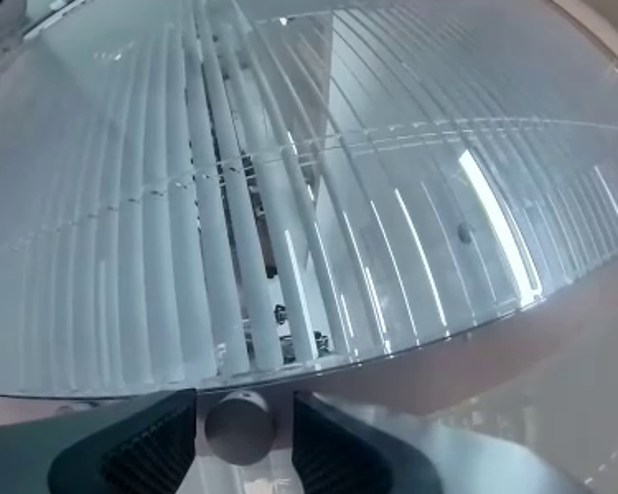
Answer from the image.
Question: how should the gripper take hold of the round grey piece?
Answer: keep it centred between the two fingers and close them gently on its sides.

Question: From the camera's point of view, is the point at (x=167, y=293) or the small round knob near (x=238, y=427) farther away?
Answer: The point at (x=167, y=293)

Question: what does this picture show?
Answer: a close-up, distorted view of a big, shiny, see-through surface with pale slats and bright light streaks on it, with a round grey knob-like thing between two dark gripper fingers at the bottom.

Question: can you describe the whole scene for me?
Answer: a glossy, curved-looking surface fills most of the view, with rows of pale slats and bright streaks of light across it. at the bottom, two dark gripper fingers sit on either side of a small round grey piece. a pinkish-beige area shows below the shiny surface on the right.

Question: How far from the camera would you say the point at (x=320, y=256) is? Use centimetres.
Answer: Approx. 15 cm

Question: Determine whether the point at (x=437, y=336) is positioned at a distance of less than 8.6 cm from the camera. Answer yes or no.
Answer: No

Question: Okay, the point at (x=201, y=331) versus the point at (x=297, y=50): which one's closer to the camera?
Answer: The point at (x=201, y=331)

